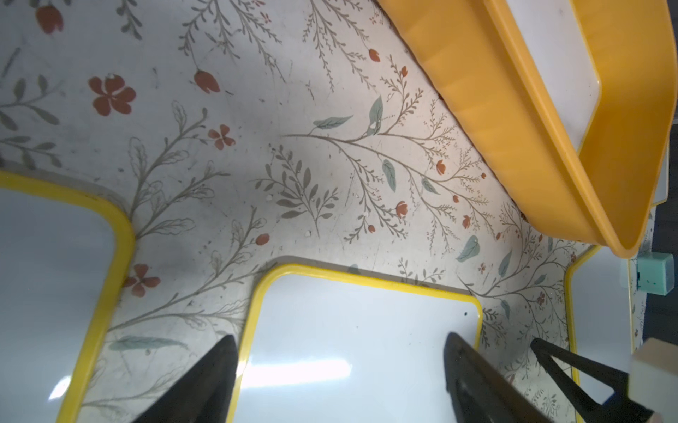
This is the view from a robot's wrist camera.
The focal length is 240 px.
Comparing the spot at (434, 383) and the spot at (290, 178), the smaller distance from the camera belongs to the spot at (290, 178).
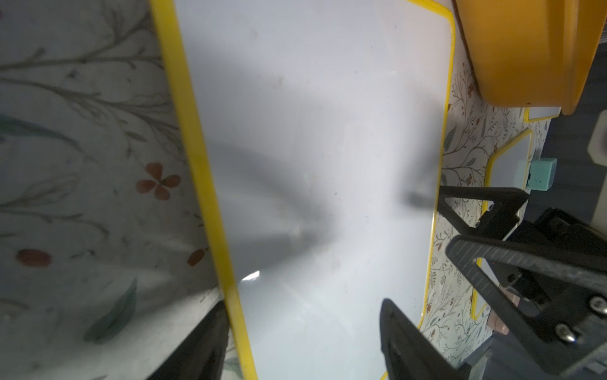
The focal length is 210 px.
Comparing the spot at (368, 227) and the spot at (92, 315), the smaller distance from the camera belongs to the spot at (92, 315).
